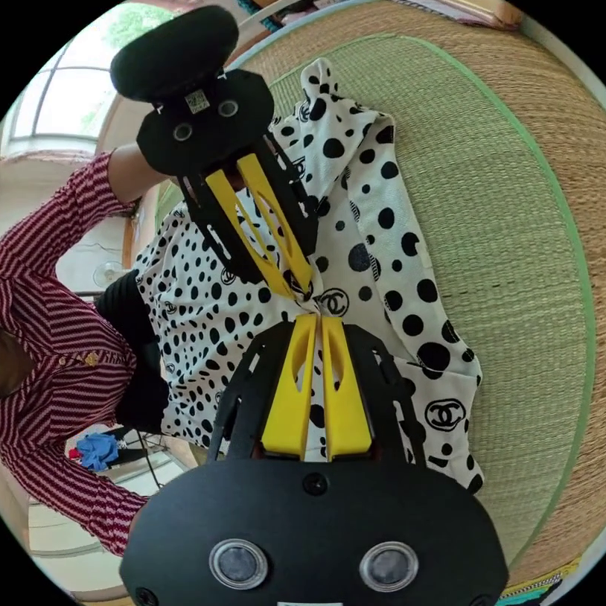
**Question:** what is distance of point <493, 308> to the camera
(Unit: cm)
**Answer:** 13.3 centimetres

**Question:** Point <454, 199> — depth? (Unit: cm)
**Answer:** 14.9 centimetres

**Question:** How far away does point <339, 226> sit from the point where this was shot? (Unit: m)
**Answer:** 0.215 metres

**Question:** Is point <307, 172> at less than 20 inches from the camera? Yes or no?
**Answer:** Yes

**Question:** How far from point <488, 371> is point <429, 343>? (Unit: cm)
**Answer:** 6.4 centimetres

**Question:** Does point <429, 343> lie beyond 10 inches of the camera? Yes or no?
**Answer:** No

